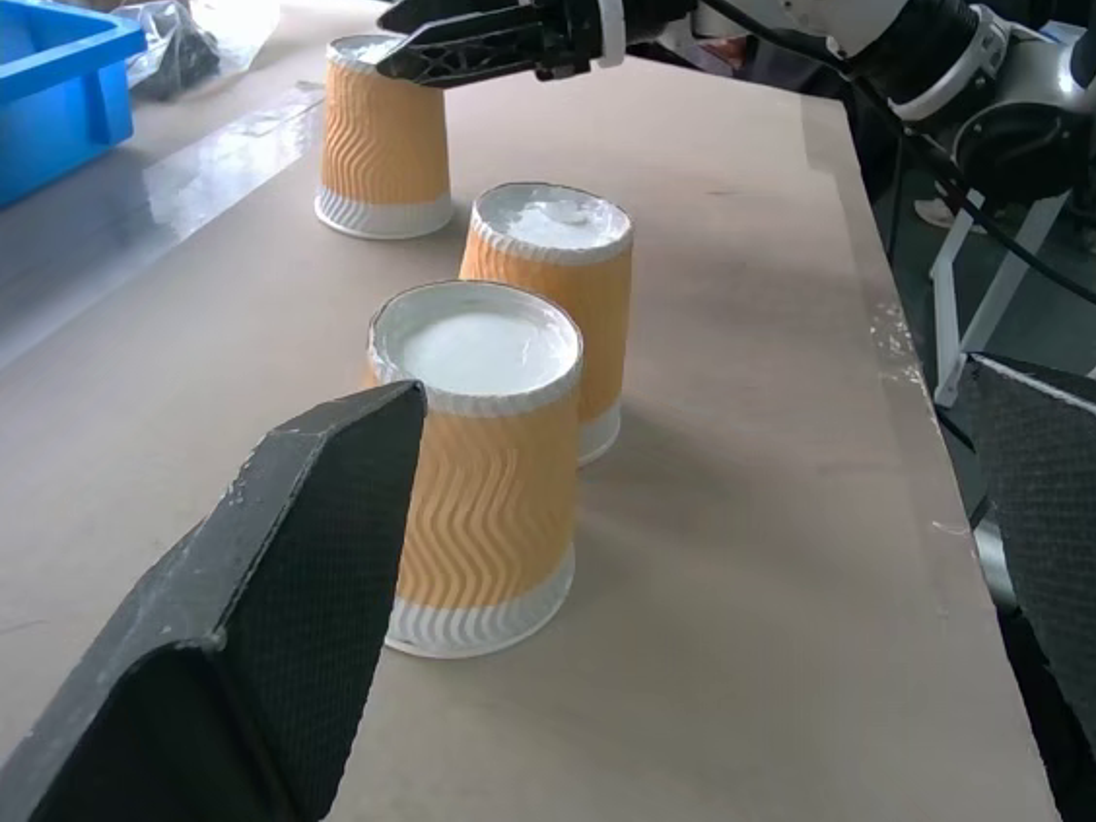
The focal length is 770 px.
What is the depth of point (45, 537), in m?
0.21
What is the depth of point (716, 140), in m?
0.60
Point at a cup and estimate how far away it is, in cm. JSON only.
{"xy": [494, 354], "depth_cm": 20.1}
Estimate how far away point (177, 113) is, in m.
0.47
